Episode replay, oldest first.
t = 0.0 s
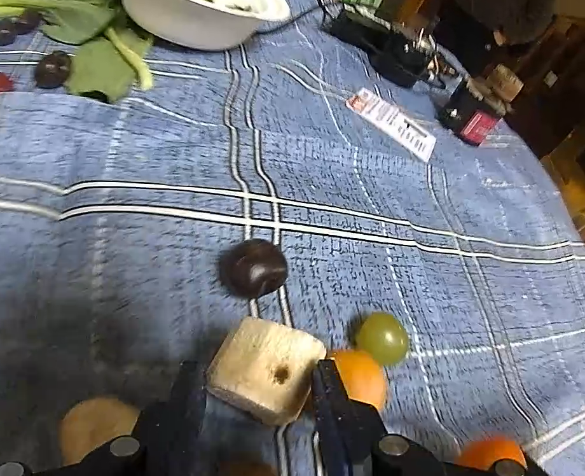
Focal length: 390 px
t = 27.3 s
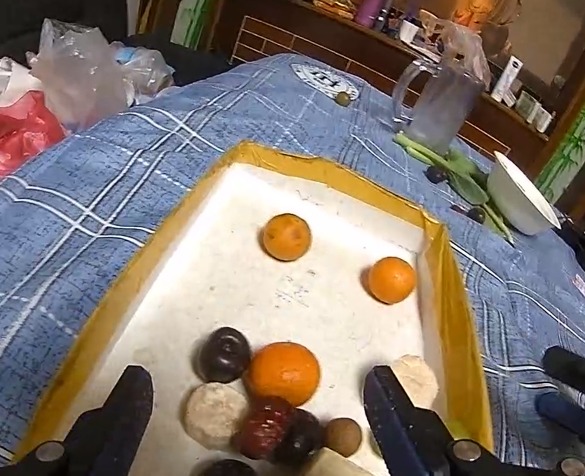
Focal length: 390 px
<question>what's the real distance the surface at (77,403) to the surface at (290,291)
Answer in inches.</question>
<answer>Roughly 6 in</answer>
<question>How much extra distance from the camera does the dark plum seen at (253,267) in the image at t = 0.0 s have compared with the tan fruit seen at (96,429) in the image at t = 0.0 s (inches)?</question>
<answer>Roughly 2 in</answer>
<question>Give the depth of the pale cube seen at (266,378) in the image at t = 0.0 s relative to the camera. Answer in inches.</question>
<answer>Roughly 4 in</answer>
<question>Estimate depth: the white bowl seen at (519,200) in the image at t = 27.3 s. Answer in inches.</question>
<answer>Roughly 18 in</answer>
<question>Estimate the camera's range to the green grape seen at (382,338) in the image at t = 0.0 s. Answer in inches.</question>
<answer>Roughly 7 in</answer>
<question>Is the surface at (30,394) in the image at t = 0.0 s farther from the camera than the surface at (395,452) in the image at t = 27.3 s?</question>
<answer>Yes</answer>
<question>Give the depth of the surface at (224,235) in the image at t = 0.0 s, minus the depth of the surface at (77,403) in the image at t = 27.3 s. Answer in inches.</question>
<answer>2 in</answer>
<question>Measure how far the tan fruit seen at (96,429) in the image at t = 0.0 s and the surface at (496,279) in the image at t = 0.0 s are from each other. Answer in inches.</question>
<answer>Roughly 11 in</answer>
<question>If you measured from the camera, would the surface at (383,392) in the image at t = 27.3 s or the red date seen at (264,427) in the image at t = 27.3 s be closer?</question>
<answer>The surface at (383,392) in the image at t = 27.3 s</answer>
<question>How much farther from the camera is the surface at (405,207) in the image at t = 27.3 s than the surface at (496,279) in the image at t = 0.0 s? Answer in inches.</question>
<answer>2 in</answer>
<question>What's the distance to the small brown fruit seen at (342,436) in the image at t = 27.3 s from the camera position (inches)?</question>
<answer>Roughly 6 in</answer>
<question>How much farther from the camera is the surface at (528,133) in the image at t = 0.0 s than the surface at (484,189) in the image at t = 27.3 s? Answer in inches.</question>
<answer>76 in</answer>
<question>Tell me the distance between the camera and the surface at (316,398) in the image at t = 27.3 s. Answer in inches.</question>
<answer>Roughly 8 in</answer>
